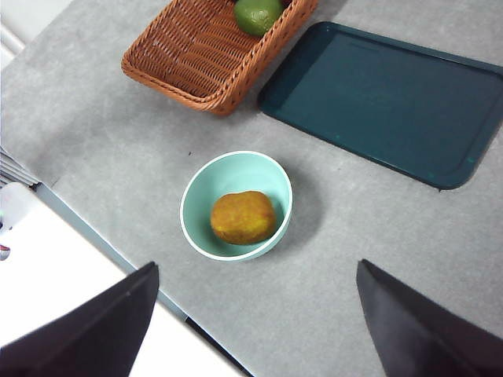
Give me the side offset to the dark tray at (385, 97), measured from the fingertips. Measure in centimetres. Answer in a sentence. To be in line with the dark tray, the fingertips should slide 15.0 centimeters to the right.
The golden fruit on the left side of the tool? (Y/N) Y
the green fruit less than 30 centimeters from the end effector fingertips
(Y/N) N
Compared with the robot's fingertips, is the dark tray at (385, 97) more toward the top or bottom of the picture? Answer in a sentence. The dark tray at (385, 97) is nearer the top of the picture than the robot's fingertips.
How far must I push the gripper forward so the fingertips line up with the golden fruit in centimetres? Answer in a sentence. Projected onto the approach axis, the distance from the fingertips to the golden fruit comes to 21.9 centimeters.
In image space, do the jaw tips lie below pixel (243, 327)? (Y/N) N.
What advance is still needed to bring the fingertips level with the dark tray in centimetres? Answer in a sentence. The axial distance from the jaws to the dark tray is 32.5 centimeters.
